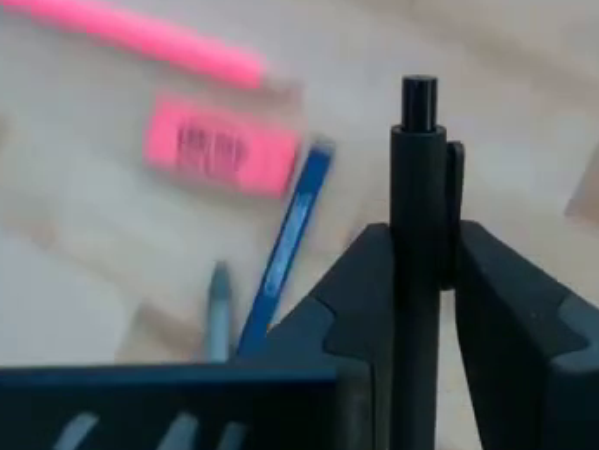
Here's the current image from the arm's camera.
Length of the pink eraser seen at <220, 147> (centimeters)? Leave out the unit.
5.5
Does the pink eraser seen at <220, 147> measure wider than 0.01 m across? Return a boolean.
True
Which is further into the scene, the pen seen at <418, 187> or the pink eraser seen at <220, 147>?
pink eraser
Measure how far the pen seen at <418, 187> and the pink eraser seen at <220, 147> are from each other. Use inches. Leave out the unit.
4.3
